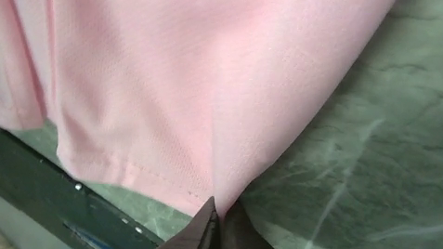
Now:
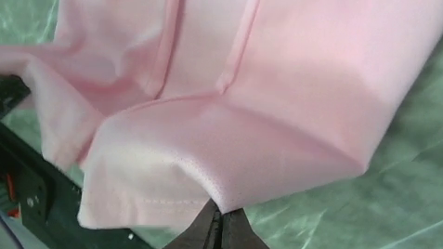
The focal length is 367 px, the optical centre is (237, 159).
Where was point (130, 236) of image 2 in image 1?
[77, 186]
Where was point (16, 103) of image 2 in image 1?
moved
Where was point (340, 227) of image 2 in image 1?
[414, 158]
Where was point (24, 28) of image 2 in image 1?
out of view
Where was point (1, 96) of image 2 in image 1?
moved
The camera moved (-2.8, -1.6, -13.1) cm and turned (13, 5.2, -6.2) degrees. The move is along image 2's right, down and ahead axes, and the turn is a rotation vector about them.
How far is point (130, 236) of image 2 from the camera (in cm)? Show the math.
Same point in image 1: (77, 186)
Lens distortion: small
Corrected for the turn = (77, 186) rotated by (-13, -5.2, 6.2) degrees = (21, 255)
Shift in x = 21 − 130 = -109 px
Pixels from centre = 21 − 237 = -216 px
Depth = (focal length × move right − pixels from centre × move ahead) / shift = (367 × (-2.8) − (-216) × (-13.1)) / (-109) = (-1027.6 − 2829.6) / (-109) = -3857.2 / (-109) = 35.4 cm
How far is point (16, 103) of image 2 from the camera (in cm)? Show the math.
Same point in image 1: it moved, so can't triangulate
Depth ≈ 22.3 cm
